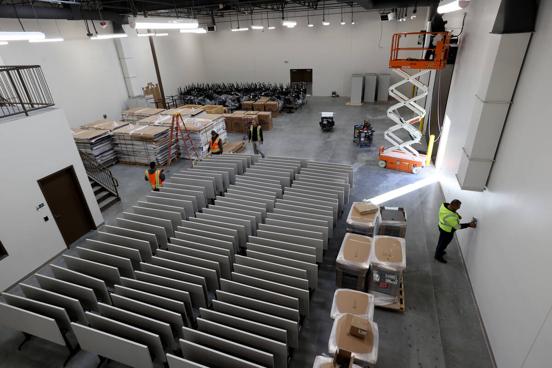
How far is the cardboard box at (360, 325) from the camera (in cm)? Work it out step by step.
Endpoints: (362, 318), (356, 337)
True size ≈ 25.7 cm
Size in the image = sqrt((362 - 356)^2 + (337 - 318)^2) = 20 px
Focal length ≈ 300 px
Distance = focal length * true size / size in the image = 300 * 25.7 / 20 = 385.5 cm
